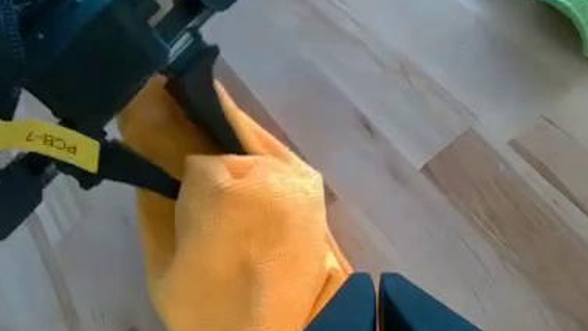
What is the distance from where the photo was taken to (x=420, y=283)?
251 mm

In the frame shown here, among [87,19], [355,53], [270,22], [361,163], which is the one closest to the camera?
[87,19]

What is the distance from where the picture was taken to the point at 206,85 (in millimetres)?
261

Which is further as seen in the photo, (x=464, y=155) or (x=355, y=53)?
(x=355, y=53)

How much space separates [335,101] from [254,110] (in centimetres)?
5.6

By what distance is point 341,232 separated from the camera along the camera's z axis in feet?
0.917

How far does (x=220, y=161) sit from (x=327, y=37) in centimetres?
14.2

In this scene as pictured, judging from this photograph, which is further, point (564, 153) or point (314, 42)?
point (314, 42)

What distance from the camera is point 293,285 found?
234mm

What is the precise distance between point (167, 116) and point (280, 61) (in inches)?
4.28

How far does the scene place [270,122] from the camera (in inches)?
13.00

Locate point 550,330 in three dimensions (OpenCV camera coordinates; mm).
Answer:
(119, 77, 219)

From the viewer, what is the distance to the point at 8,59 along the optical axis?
199 mm

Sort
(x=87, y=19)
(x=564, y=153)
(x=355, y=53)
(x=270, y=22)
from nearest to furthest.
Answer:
(x=87, y=19), (x=564, y=153), (x=355, y=53), (x=270, y=22)

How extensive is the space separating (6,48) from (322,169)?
6.56 inches

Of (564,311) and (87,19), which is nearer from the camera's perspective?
(87,19)

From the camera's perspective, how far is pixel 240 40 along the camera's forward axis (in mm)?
370

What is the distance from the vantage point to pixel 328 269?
246mm

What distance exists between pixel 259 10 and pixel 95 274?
21.6cm

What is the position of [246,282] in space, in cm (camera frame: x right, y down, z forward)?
(-2.2, 5.5, 23.3)

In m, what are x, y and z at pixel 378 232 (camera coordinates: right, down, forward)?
(0.047, 0.037, 0.271)

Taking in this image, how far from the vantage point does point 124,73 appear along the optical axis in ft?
0.686

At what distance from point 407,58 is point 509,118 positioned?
2.95 inches
